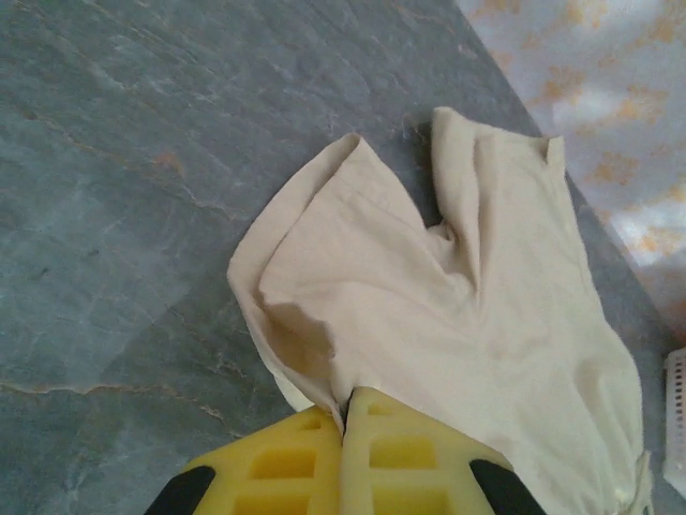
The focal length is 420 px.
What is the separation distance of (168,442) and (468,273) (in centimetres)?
25.5

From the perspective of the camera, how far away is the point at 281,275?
268 millimetres

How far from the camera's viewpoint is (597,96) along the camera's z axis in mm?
537

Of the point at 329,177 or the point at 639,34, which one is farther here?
the point at 639,34

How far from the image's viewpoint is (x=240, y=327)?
259 mm

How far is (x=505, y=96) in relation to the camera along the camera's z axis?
0.526 metres

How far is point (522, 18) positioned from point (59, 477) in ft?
2.063

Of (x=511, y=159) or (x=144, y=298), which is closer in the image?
(x=144, y=298)

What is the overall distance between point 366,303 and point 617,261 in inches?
20.00

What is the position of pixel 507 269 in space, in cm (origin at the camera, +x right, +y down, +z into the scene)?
(16.2, 1.1, 40.2)

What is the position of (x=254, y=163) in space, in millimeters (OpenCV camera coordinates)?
(-58, -66, 291)

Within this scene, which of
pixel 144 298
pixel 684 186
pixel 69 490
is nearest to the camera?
pixel 69 490

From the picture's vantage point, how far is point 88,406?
8.08 inches

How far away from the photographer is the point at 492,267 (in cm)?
38.4

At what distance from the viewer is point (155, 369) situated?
0.743ft

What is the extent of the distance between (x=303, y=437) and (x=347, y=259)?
0.227 meters

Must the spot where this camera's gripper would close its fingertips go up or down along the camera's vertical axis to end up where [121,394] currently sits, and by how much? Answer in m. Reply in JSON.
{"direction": "down", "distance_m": 0.035}

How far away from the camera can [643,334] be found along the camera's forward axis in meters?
0.608

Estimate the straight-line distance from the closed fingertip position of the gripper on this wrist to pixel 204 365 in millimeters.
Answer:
169

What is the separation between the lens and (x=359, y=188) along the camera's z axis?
31.3 centimetres

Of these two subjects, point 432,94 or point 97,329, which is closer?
point 97,329

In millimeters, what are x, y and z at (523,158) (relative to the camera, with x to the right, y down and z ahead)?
(209, -113, 472)

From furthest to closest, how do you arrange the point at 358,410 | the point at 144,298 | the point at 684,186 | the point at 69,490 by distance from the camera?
the point at 684,186
the point at 144,298
the point at 69,490
the point at 358,410

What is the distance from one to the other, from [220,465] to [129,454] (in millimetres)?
183

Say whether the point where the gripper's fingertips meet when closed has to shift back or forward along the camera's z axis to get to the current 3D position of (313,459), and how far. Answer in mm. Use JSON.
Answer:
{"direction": "back", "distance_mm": 23}

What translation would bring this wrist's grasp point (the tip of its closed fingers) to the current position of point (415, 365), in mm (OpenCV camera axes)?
(55, 43, 213)

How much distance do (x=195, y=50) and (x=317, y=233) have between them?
0.149 m
